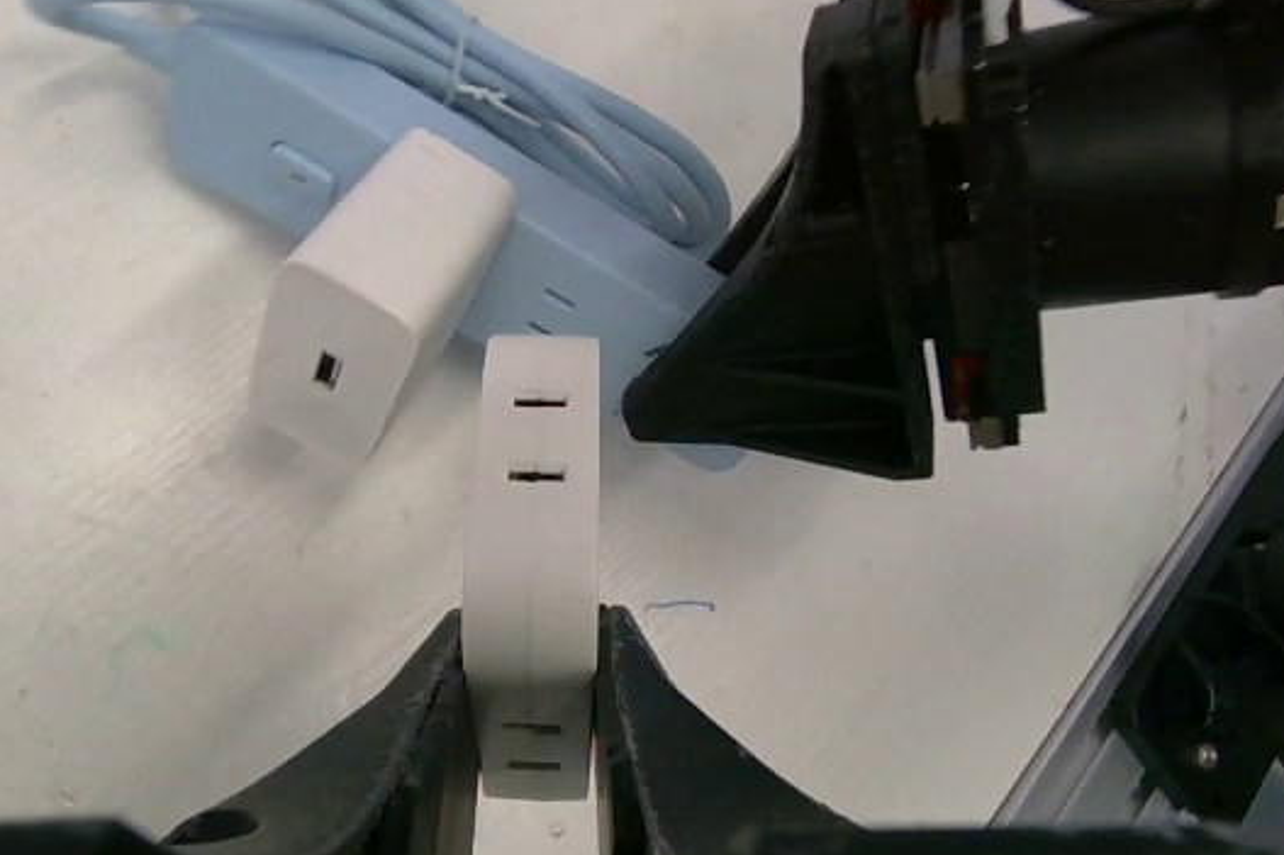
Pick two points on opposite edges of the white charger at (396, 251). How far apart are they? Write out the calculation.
Physical span ≈ 7.8 cm
Endpoints: (286, 435), (458, 149)
Span in the image = sqrt((458 - 286)^2 + (435 - 149)^2) = 334 px
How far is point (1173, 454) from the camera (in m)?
0.398
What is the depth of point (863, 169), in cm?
17.3
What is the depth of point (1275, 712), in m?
0.373
